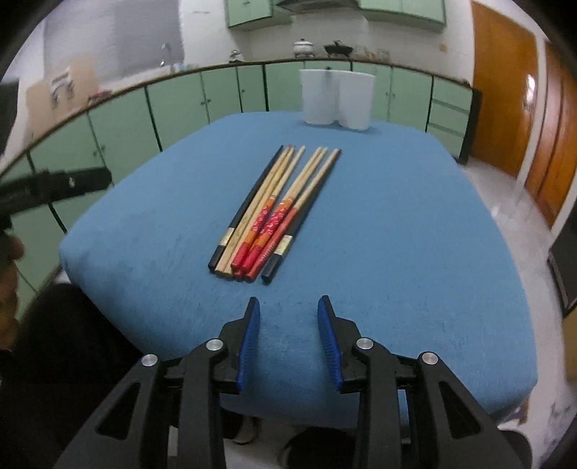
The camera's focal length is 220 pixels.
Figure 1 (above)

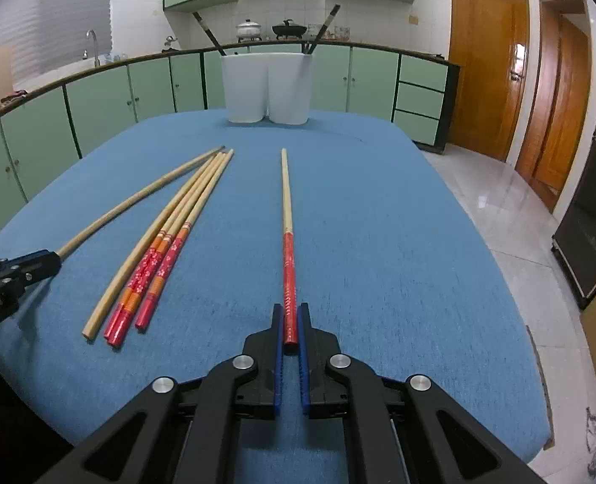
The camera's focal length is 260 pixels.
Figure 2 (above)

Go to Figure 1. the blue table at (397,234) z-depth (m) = 0.175
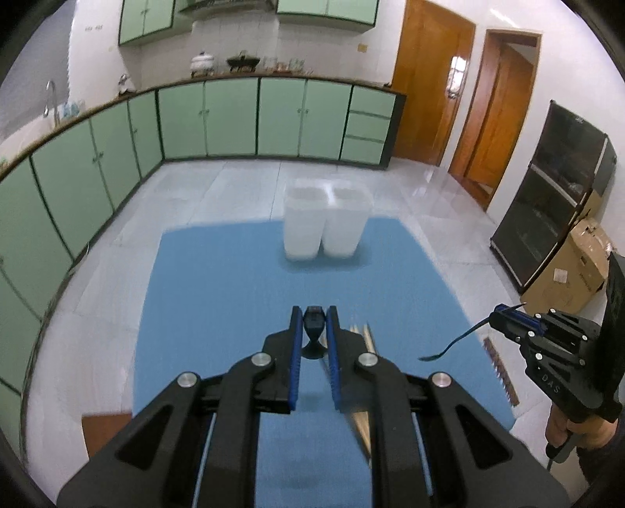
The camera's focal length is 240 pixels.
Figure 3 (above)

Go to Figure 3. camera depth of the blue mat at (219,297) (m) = 0.363
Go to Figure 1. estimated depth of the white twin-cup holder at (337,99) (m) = 0.366
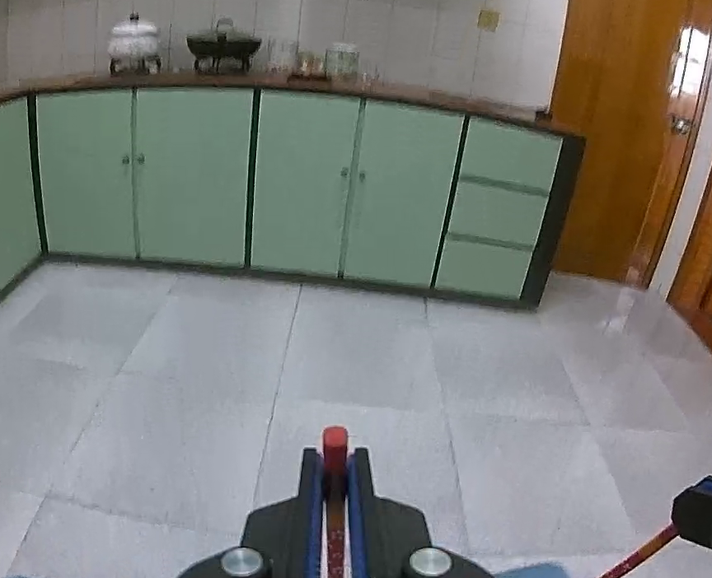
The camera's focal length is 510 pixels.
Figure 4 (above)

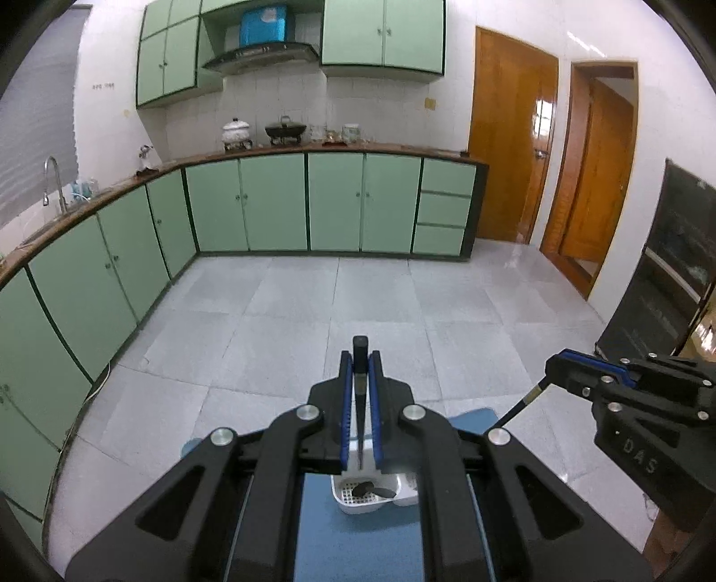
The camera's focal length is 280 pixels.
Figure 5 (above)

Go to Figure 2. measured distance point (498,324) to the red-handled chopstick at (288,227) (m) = 0.160
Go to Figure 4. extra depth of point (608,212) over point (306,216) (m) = 0.524
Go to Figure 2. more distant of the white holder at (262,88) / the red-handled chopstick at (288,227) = white holder
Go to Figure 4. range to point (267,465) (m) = 1.166
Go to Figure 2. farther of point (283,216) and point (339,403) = point (283,216)
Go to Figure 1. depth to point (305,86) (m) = 0.360
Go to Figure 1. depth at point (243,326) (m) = 0.093
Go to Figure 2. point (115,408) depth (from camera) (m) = 0.080
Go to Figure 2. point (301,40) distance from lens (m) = 1.559
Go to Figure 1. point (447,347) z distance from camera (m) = 0.102
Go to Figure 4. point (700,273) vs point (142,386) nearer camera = point (142,386)
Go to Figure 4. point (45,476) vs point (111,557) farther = point (45,476)
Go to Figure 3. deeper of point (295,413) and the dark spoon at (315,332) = point (295,413)
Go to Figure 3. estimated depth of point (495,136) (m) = 2.031
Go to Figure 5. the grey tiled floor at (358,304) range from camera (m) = 1.546
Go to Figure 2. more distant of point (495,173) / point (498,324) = point (495,173)
